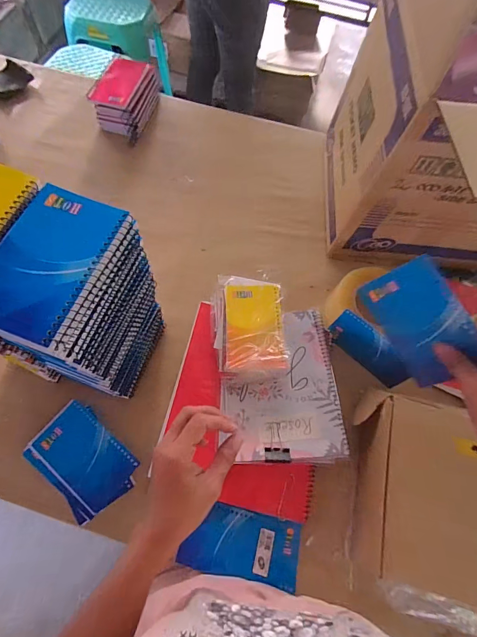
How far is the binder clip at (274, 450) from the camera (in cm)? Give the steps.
Opposite edges: (276, 422), (278, 462)
Actual size ≈ 5.4 cm
Size in the image = √((278 - 276)² + (462 - 422)²) = 40 px
Focal length ≈ 330 px
Distance = focal length · actual size / size in the image = 330 · 5.4 / 40 = 44.6 cm
